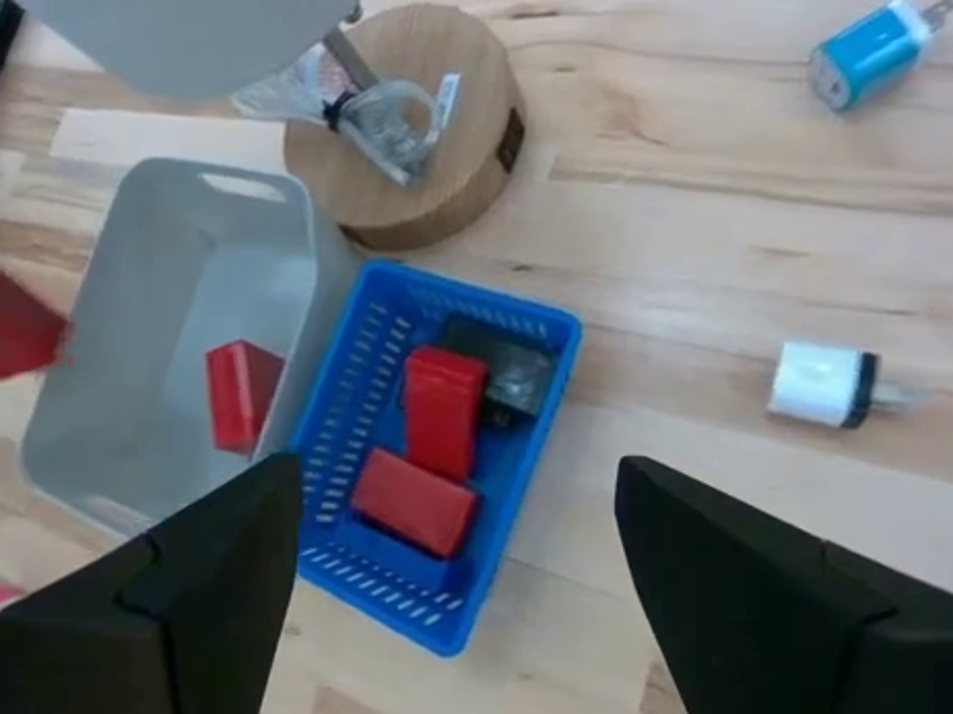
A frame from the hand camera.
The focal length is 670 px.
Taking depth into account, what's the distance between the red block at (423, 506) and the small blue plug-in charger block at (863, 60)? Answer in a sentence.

The 3D distance between the red block at (423, 506) and the small blue plug-in charger block at (863, 60) comes to 28.0 centimeters.

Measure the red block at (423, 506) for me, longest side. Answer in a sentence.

At its longest, the red block at (423, 506) measures roughly 6.1 centimeters.

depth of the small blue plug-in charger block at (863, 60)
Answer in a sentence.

The distance from the camera to the small blue plug-in charger block at (863, 60) comes out to 28.8 centimeters.

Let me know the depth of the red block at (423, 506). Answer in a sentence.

The distance from the camera to the red block at (423, 506) comes out to 33.1 centimeters.

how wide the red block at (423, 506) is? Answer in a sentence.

The red block at (423, 506) has a width of 3.4 centimeters.

